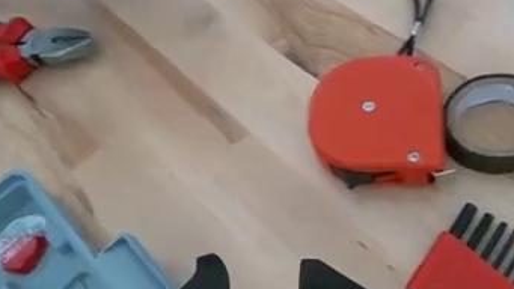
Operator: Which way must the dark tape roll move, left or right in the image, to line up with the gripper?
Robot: left
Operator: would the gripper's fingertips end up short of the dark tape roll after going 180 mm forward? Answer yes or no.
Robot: no
